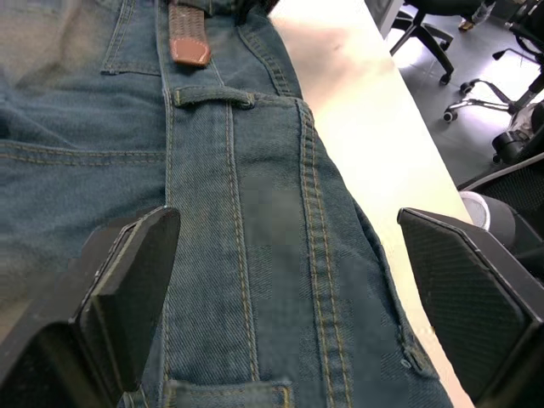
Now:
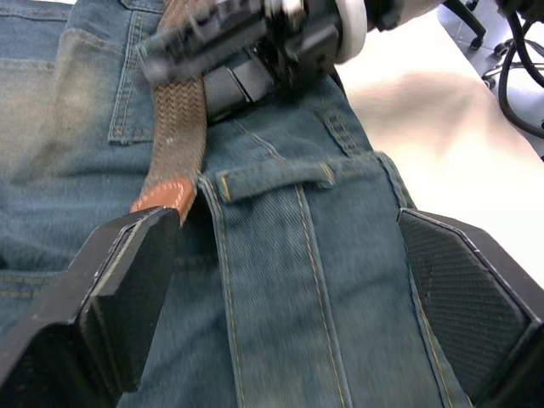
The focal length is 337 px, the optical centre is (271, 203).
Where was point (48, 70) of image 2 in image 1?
[53, 14]
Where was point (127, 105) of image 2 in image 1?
[118, 49]
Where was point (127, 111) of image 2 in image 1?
[117, 53]
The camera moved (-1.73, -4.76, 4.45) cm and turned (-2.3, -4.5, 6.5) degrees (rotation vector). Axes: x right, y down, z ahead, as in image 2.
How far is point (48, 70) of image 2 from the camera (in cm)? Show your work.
Same point in image 1: (53, 14)
Lens distortion: small
Corrected for the turn = (53, 14) rotated by (2.3, 4.5, -6.5) degrees = (65, 30)
Disparity in y = 30 - 70 = -40 px
Pixels from centre = 30 - 203 = -173 px
Depth = (focal length * move down - pixels from centre * move ahead) / disparity = (337 * (-4.76) - (-173) * 4.45) / (-40) = (-1604.12 - (-769.85)) / (-40) = -834.27 / (-40) = 20.9 cm
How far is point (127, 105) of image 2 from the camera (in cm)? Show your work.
Same point in image 1: (118, 49)
Lens distortion: small
Corrected for the turn = (118, 49) rotated by (2.3, 4.5, -6.5) degrees = (130, 55)
Disparity in y = 55 - 105 = -50 px
Pixels from centre = 55 - 203 = -148 px
Depth = (focal length * move down - pixels from centre * move ahead) / disparity = (337 * (-4.76) - (-148) * 4.45) / (-50) = (-1604.12 - (-658.6)) / (-50) = -945.52 / (-50) = 18.9 cm
